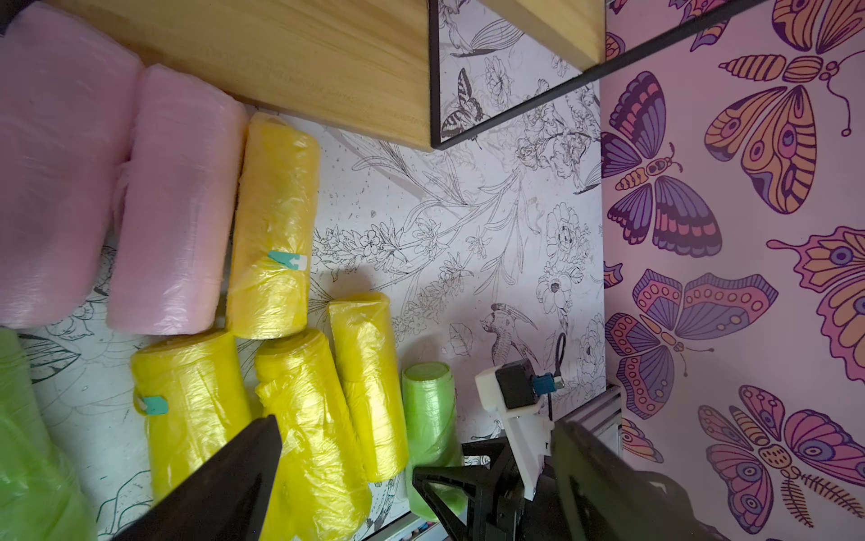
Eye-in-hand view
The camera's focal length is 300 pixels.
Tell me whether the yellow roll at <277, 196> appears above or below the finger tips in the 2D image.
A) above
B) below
A) above

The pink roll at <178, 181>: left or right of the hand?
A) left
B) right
A) left

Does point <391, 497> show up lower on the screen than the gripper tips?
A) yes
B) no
A) yes

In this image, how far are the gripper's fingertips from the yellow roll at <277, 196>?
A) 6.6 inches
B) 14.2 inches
A) 6.6 inches

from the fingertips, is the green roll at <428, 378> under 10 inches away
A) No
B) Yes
B) Yes

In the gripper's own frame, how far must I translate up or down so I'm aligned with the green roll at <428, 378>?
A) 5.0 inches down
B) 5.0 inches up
A) 5.0 inches down

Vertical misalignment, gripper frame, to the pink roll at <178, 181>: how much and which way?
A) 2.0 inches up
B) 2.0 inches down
A) 2.0 inches up

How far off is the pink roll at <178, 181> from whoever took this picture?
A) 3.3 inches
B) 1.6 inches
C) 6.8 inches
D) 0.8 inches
C) 6.8 inches

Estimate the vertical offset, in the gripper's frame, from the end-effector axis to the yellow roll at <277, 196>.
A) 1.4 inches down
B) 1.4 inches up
B) 1.4 inches up

